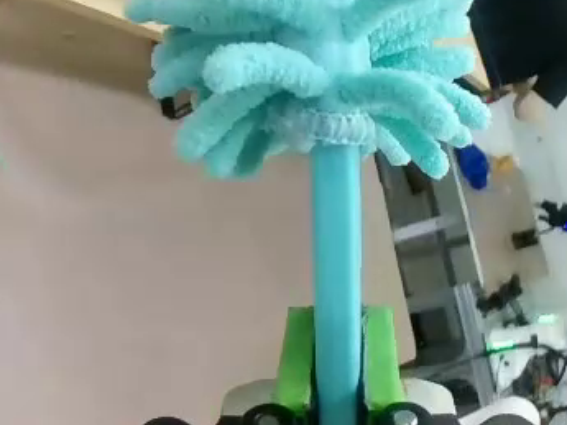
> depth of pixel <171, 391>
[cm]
~68.0 centimeters
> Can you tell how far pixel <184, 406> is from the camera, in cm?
~68.7 centimeters
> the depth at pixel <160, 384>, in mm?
~668 millimeters
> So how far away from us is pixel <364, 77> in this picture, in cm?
~10.8 centimeters
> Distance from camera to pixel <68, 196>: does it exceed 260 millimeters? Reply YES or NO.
YES
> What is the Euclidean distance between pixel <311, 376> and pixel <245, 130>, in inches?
~2.1 inches
